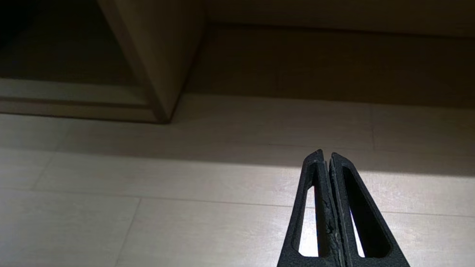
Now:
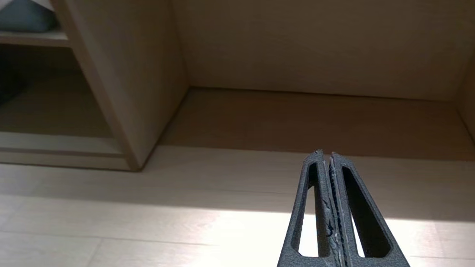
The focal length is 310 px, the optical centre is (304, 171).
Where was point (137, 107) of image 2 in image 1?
[160, 51]
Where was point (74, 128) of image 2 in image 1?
[91, 75]
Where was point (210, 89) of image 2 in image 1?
[232, 26]
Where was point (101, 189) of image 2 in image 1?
[130, 143]
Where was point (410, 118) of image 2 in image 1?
[457, 61]
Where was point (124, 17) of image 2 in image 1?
out of view
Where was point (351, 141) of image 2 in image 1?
[393, 88]
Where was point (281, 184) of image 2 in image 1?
[322, 138]
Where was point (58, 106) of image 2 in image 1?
[68, 48]
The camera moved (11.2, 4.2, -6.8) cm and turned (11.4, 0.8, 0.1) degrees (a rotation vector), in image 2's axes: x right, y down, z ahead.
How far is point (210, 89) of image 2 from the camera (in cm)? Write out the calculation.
In image 1: (232, 26)
Lens distortion: small
With the camera's turn undone = (232, 26) rotated by (-11.4, -0.8, -0.1) degrees = (232, 95)
Parallax in x = 232 - 210 = 22 px
Pixels from centre = 232 - 304 = -72 px
Depth = (focal length * move right - pixels from centre * move ahead) / parallax = (310 * 11.2 - (-72) * (-6.8)) / 22 = (3472 - 489.6) / 22 = 2982.4 / 22 = 135.6 cm
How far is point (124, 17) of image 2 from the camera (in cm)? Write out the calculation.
In image 1: out of view, so can't triangulate
Depth by eye ≈ 86.3 cm
